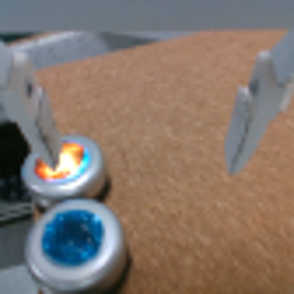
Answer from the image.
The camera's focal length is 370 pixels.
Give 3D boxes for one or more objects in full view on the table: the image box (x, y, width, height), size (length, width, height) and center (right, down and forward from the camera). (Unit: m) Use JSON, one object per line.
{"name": "silver round tin", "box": [21, 136, 84, 70], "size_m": [0.065, 0.054, 0.041], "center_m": [-0.066, 0.029, 0.316]}

